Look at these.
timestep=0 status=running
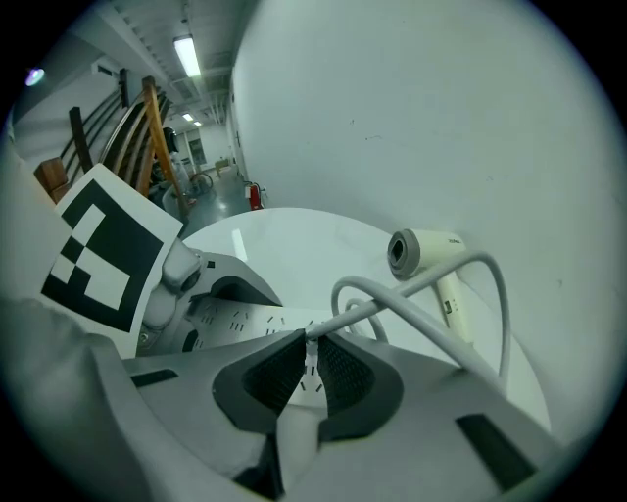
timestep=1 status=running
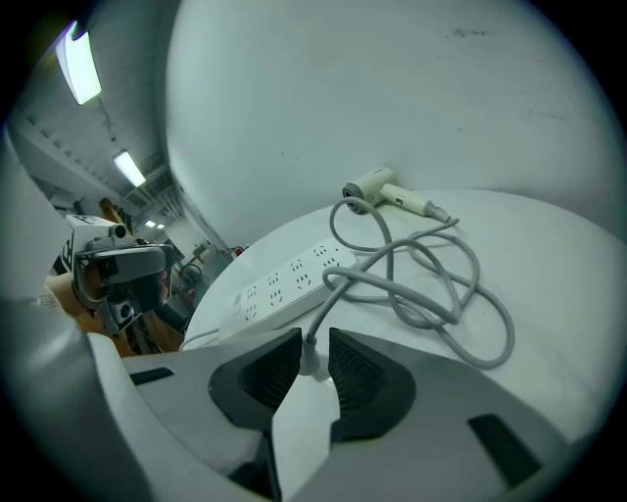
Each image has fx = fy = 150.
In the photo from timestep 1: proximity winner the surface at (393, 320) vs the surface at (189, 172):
The surface at (393, 320).
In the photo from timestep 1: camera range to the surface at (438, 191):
26.4 cm.
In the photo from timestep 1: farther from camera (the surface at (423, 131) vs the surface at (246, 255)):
The surface at (246, 255).
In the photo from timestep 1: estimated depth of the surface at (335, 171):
40.9 cm.
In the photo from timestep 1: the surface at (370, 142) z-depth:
29.7 cm.
